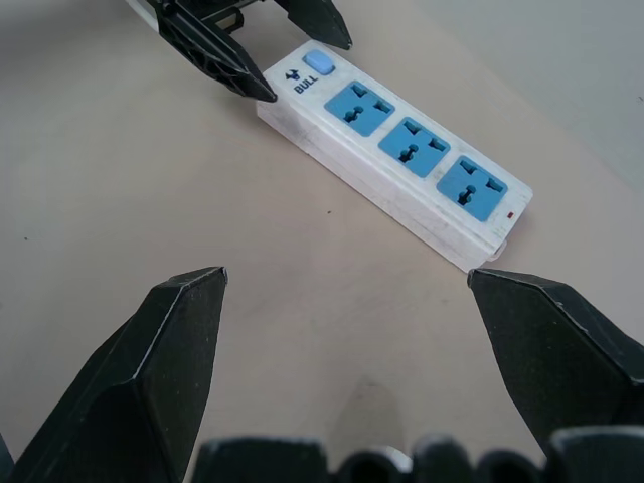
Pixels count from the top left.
Operator: Suppose wrapping paper unrolled sideways across the frame reached the blue switch first and the power strip second. Which edge, left or right, did it start at?
Robot: left
Operator: To check whether a tray fits between them, you run a ruler from the blue switch toward the power strip. Which way in the picture does it point, right or left?
Robot: right
